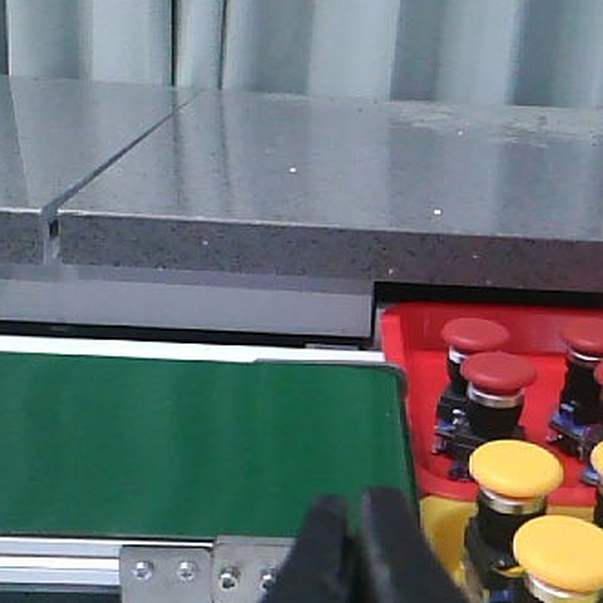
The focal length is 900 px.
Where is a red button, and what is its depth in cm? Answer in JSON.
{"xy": [496, 373], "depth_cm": 44.6}
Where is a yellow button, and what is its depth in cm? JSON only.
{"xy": [561, 549], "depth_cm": 31.9}
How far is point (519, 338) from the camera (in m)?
0.650
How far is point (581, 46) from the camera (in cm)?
120.7
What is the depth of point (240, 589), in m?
0.328
